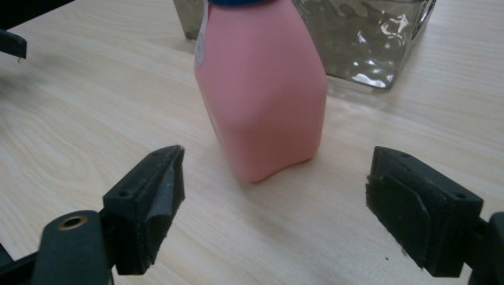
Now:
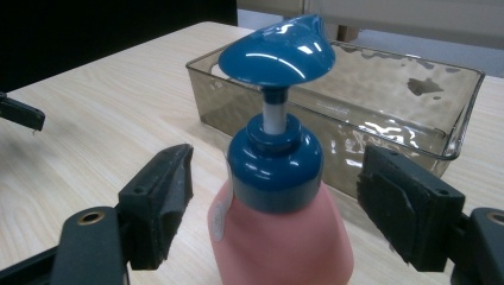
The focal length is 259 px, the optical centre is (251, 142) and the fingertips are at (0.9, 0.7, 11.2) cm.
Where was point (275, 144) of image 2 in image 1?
out of view
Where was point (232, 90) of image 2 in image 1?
out of view
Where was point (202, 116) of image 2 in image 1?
[188, 33]
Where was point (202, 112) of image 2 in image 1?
[188, 30]
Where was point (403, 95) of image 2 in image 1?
out of view
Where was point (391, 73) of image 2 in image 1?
out of view
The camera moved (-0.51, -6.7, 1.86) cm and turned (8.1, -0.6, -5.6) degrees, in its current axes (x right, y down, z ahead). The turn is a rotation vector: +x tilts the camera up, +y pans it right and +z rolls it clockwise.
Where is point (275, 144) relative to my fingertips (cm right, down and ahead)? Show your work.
In image 1: out of view, so can't triangulate
Estimated depth ≈ 8.6 cm
Right of the camera = (x - centre x) × depth / focal length = (275 - 251) × 8.6 / 259 = 0.8 cm
Down from the camera = (y - centre y) × depth / focal length = (144 - 142) × 8.6 / 259 = 0.1 cm
Offset = (right, down, depth) - fingertips = (0.8, 0.1, 8.6) - (0.9, 0.7, 11.2) = (-0.1, -0.6, -2.6) cm
Is that point where the fingertips would close? maybe
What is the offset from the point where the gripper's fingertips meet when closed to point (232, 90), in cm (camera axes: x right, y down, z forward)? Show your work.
In image 1: out of view, so can't triangulate
Estimated depth ≈ 25.4 cm
Right of the camera = (x - centre x) × depth / focal length = (232 - 251) × 25.4 / 259 = -1.9 cm
Down from the camera = (y - centre y) × depth / focal length = (90 - 142) × 25.4 / 259 = -5.1 cm
Offset = (right, down, depth) - fingertips = (-1.9, -5.1, 25.4) - (0.9, 0.7, 11.2) = (-2.8, -5.8, 14.2) cm
Is that point where the fingertips would close? no
